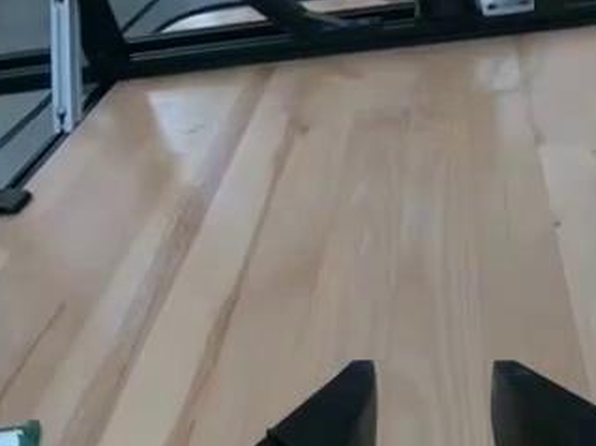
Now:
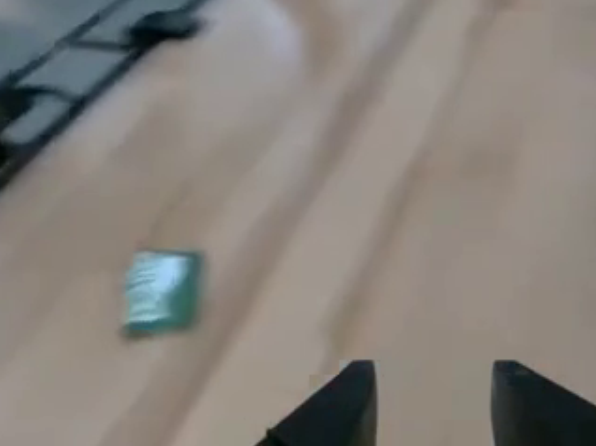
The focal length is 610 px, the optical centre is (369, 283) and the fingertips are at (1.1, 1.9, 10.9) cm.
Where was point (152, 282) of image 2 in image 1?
out of view
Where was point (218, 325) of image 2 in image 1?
out of view
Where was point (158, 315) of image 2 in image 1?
out of view
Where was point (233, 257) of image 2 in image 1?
[66, 423]
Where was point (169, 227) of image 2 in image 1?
[5, 403]
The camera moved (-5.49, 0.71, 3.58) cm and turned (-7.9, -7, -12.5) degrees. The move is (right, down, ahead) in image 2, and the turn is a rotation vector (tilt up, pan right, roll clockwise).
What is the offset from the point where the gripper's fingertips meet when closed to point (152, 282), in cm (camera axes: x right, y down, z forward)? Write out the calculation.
Same point in image 1: out of view, so can't triangulate
Depth ≈ 27.7 cm
Right of the camera = (x − centre x) × depth ÷ focal length = (152 − 369) × 27.7 ÷ 610 = -9.9 cm
Down from the camera = (y − centre y) × depth ÷ focal length = (282 − 283) × 27.7 ÷ 610 = 0.0 cm
Offset = (right, down, depth) − fingertips = (-9.9, 0.0, 27.7) − (1.1, 1.9, 10.9) = (-11.0, -1.9, 16.8) cm
Between the fingers? no
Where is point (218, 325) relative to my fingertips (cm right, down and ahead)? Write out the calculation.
Same point in image 1: out of view, so can't triangulate
Depth ≈ 26.5 cm
Right of the camera = (x − centre x) × depth ÷ focal length = (218 − 369) × 26.5 ÷ 610 = -6.6 cm
Down from the camera = (y − centre y) × depth ÷ focal length = (325 − 283) × 26.5 ÷ 610 = 1.8 cm
Offset = (right, down, depth) − fingertips = (-6.6, 1.8, 26.5) − (1.1, 1.9, 10.9) = (-7.7, -0.1, 15.6) cm
Between the fingers? no
